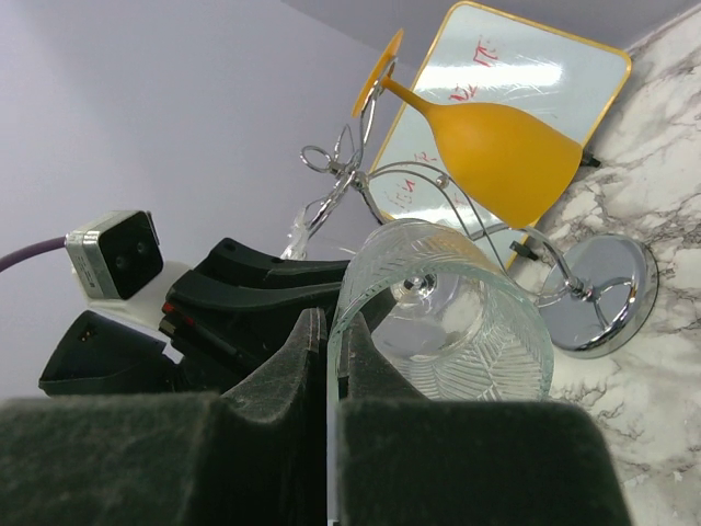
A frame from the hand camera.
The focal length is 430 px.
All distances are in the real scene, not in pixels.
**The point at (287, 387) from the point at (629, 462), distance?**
16.7 inches

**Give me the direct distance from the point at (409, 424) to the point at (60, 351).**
11.8 inches

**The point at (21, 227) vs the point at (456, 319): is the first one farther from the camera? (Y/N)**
Y

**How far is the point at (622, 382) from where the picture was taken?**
16.4 inches

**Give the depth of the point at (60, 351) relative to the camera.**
10.4 inches

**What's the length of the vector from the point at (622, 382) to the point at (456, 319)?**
13.0 inches

